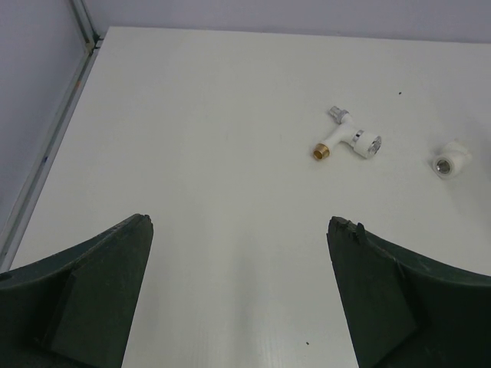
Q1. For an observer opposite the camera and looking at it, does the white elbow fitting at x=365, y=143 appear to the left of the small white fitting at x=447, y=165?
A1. no

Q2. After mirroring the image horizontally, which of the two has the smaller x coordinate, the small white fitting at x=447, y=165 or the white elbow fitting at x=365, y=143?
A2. the small white fitting

